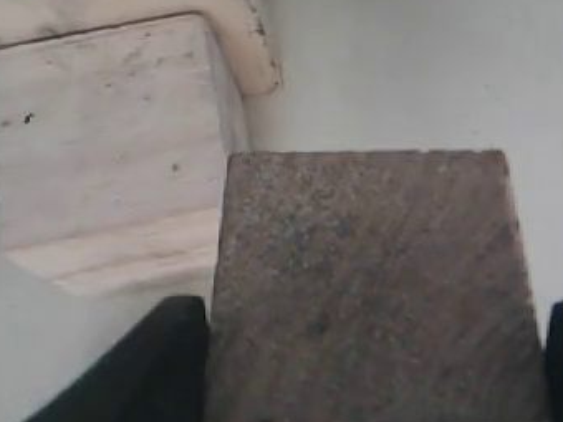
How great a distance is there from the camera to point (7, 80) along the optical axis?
233 mm

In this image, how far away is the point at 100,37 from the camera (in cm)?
23.3

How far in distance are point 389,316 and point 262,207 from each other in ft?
0.084

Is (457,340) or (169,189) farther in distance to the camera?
(169,189)

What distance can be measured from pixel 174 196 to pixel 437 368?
0.133 metres

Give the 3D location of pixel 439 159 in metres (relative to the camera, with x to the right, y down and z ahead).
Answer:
(0.024, -0.008, 0.124)

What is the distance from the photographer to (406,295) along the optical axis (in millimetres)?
114

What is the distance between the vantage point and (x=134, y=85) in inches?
8.92

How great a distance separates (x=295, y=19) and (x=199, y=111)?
0.092 m

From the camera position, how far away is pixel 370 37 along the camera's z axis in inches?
11.44

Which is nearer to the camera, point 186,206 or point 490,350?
point 490,350

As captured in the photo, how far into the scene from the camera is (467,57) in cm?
28.2

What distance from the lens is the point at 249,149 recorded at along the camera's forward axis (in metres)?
0.280

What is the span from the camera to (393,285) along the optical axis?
0.379ft

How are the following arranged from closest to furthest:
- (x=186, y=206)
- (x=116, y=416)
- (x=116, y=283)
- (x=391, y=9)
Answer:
1. (x=116, y=416)
2. (x=186, y=206)
3. (x=116, y=283)
4. (x=391, y=9)

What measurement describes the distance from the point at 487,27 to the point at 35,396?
0.193 metres

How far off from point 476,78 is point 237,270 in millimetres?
185

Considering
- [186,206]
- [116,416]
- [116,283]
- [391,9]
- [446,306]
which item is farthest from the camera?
[391,9]

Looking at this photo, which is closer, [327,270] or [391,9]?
[327,270]

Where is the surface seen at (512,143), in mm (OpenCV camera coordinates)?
(78, -23, 270)

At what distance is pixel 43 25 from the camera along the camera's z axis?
0.765 ft

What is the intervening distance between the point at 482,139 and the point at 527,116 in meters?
0.018

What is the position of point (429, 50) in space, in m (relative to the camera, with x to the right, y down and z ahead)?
(0.053, -0.057, 0.285)
